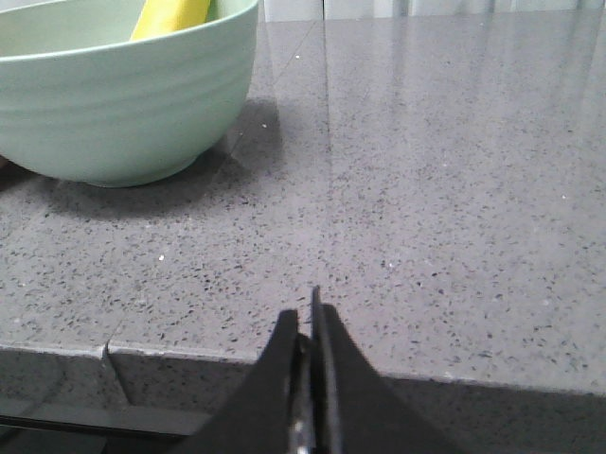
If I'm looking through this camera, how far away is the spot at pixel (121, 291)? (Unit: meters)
0.220 m or so.
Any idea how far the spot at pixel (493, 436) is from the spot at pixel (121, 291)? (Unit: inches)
Around 6.7 in, point to point.
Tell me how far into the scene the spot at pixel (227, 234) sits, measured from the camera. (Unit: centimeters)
25.3 cm or so.
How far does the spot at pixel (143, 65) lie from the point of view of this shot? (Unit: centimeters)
Depth: 22.4 cm.
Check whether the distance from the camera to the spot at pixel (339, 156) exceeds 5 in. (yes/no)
yes
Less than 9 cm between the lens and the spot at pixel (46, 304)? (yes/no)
no
